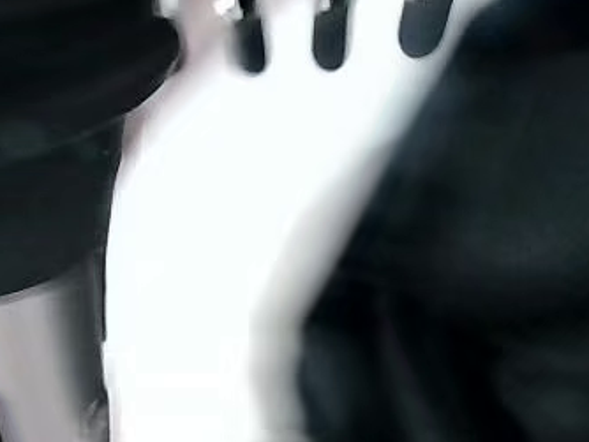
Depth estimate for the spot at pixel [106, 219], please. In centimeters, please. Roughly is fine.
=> 7 centimeters
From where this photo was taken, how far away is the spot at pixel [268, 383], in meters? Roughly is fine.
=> 0.25 meters
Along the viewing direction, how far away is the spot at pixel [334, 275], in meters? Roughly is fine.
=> 0.26 meters
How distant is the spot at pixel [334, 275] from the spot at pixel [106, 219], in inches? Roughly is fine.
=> 8 inches
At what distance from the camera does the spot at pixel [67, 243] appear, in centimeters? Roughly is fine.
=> 7 centimeters
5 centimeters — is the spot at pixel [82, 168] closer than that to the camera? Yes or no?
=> No
